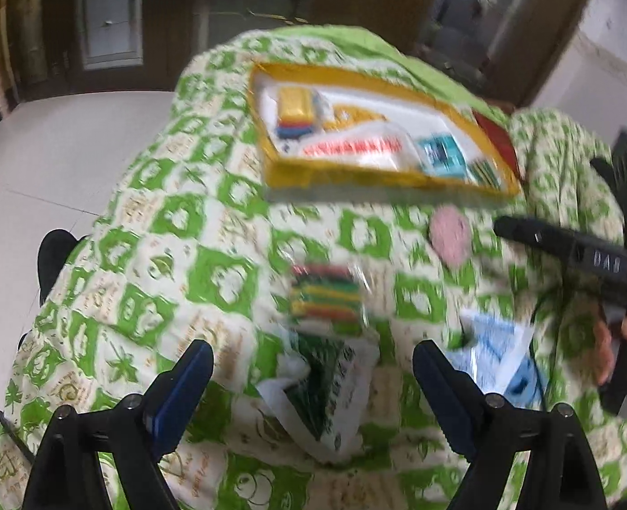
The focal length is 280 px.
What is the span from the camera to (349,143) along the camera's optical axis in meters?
0.207

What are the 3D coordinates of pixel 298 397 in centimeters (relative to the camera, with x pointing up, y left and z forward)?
(-6.6, 0.7, 11.7)

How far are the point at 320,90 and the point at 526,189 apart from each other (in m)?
0.328

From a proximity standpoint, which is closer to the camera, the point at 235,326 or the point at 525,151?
the point at 235,326

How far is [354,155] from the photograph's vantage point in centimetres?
20.7

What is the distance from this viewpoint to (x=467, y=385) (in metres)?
0.073

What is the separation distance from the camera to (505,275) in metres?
0.231

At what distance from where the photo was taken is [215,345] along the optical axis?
5.41 inches

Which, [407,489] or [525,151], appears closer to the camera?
[407,489]

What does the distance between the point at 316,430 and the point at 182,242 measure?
139mm

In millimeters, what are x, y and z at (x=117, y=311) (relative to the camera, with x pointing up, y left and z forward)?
(-35, 124, 140)

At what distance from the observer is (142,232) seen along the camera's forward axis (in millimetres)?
173

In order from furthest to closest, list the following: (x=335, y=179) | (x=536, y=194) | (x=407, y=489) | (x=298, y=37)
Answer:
(x=298, y=37) → (x=536, y=194) → (x=335, y=179) → (x=407, y=489)

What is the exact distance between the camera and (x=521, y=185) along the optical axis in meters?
0.325

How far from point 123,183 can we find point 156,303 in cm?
13.5

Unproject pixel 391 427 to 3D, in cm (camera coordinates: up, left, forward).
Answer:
(-10.1, -4.6, 13.5)

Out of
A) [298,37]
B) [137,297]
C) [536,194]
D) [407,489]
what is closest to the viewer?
[407,489]

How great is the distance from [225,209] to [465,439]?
18.1cm

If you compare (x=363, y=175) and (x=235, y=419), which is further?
(x=363, y=175)

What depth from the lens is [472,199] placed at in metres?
0.246

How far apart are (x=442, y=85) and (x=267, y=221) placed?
0.473m

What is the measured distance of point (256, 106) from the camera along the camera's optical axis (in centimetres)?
26.0

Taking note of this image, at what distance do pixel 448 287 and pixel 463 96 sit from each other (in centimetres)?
44.5
